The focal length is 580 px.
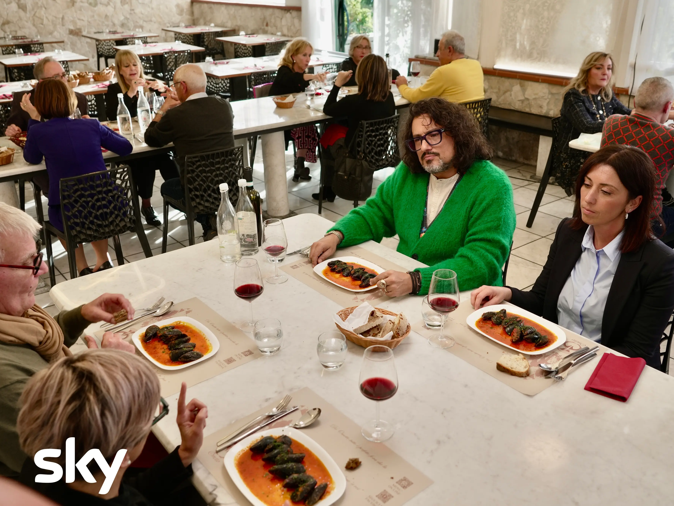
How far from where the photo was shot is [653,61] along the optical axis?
514 cm

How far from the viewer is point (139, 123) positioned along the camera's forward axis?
4434 millimetres

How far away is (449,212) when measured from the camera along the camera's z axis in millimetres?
2320

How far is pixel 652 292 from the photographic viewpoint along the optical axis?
1.86 meters

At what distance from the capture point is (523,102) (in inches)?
244

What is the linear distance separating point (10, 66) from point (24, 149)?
16.1 feet

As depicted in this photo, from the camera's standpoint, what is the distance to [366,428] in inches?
54.8

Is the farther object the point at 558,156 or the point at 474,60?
the point at 474,60

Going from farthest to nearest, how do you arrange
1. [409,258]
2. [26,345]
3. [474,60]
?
[474,60] > [409,258] > [26,345]

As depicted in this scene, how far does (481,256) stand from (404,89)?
3.46 m

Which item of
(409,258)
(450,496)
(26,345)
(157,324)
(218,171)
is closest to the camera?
(450,496)

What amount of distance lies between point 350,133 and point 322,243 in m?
2.70

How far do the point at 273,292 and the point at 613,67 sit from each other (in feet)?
12.9

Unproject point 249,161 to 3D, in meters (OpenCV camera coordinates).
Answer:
(-0.88, -0.92, 5.77)

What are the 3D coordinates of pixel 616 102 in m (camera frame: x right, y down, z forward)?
(2.32, -1.25, 4.79)

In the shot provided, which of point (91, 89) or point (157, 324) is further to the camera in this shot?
point (91, 89)

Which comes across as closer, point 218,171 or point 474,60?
point 218,171

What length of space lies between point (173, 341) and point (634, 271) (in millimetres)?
1487

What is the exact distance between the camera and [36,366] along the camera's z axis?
1484 millimetres

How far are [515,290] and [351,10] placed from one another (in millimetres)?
7449

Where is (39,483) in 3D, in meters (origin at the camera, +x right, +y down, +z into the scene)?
(-0.57, 0.44, 1.11)

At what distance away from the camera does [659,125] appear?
3405mm

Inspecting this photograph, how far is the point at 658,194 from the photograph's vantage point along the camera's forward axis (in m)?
3.13
